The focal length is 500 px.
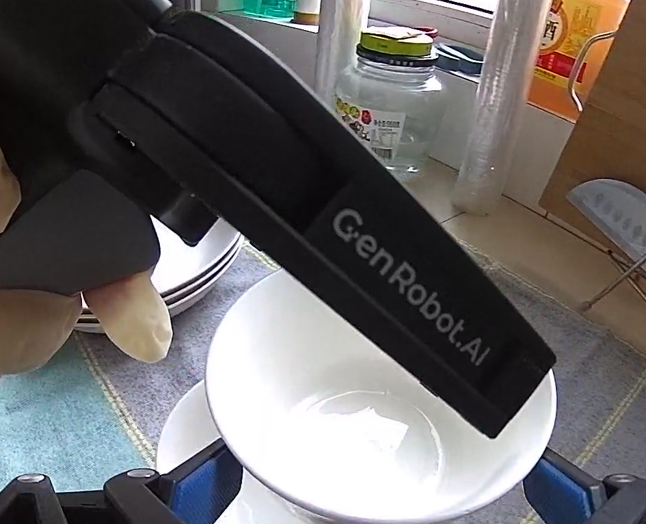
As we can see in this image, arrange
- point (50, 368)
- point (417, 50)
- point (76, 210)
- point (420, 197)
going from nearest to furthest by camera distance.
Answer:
point (76, 210) → point (50, 368) → point (417, 50) → point (420, 197)

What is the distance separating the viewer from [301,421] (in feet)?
0.506

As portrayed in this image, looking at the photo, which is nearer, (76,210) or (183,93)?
(183,93)

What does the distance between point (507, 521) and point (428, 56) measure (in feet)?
1.388

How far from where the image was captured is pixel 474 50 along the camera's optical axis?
591 millimetres

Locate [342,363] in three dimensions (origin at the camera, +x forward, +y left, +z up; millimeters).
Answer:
(167, -6, -34)

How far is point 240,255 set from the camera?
1.331ft

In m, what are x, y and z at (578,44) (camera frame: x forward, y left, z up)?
(0.410, -0.234, 0.217)

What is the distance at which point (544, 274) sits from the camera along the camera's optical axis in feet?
1.352

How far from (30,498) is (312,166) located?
7.7cm

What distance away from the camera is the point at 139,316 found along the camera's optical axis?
112 millimetres

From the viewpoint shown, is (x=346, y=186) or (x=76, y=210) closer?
(x=346, y=186)

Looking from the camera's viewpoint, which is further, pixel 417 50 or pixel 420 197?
pixel 420 197

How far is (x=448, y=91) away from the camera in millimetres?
536

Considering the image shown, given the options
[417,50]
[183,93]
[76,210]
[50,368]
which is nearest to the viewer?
[183,93]

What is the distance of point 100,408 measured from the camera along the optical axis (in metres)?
0.278

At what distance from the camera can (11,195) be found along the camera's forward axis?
0.073 metres

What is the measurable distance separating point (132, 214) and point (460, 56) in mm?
524

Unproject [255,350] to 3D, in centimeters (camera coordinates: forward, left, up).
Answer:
(15.1, 2.1, -2.6)

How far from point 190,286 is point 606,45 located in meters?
0.413

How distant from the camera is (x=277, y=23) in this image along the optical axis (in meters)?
0.729

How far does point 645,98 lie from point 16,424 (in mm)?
496

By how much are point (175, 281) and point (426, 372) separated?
0.317 m
